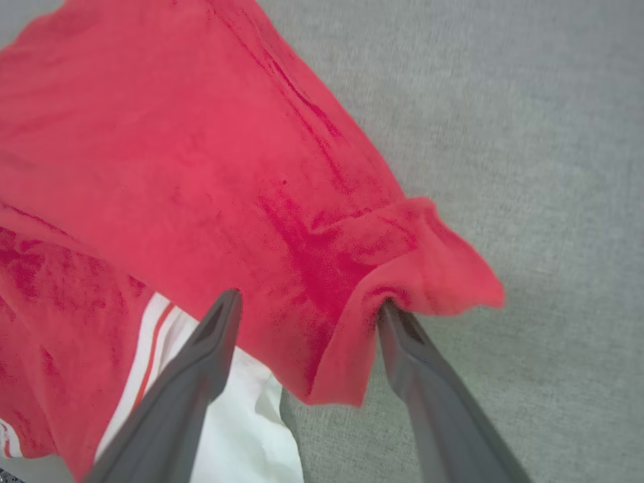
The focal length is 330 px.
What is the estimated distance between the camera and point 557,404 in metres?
0.16

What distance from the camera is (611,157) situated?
173 mm

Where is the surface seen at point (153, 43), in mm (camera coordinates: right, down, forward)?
(-106, -125, 200)

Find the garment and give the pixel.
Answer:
[408, 268]

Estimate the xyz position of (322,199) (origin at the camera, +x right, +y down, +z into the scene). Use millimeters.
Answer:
(0, -22, 173)

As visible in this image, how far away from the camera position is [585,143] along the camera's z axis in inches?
6.92

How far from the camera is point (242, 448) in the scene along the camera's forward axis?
0.16 meters

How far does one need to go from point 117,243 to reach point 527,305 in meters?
0.21

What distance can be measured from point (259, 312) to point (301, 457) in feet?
0.27

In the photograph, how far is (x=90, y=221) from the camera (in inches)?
6.77

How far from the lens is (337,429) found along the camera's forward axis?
17.2 centimetres

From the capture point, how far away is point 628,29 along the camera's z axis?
189mm

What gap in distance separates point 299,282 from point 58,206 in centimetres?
14.1

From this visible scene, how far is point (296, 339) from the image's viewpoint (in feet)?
0.53

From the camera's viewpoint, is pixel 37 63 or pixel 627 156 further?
pixel 37 63

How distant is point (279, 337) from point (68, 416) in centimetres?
12.6
